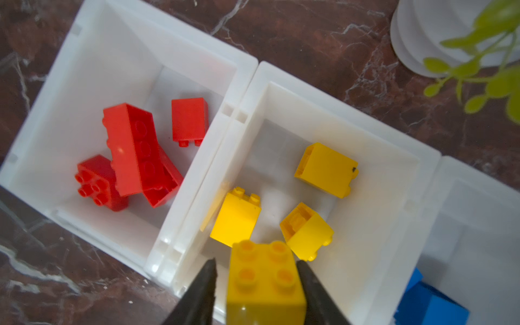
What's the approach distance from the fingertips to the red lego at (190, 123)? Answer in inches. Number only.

4.4

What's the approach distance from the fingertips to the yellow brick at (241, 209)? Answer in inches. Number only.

2.4

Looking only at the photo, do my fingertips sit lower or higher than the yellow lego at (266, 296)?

higher

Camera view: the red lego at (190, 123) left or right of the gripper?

left

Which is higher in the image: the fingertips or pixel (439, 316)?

the fingertips

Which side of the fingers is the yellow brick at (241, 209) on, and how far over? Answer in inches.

0.3 left

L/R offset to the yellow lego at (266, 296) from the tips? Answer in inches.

0.2 right

